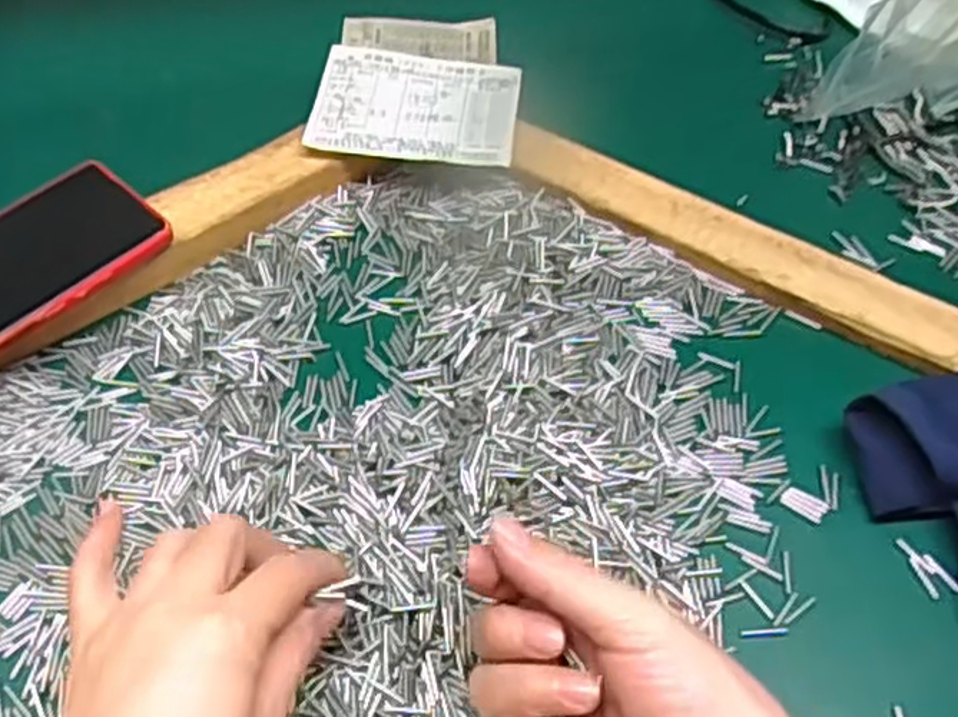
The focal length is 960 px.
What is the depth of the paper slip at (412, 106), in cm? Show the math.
Edge pixels: (315, 98), (516, 125)
Actual span ~ 11.1 cm
Apparent span = sqrt((516 - 315)**2 + (125 - 98)**2) = 203 px
Depth = focal length * actual span / apparent span = 960 * 11.1 / 203 = 52.5 cm
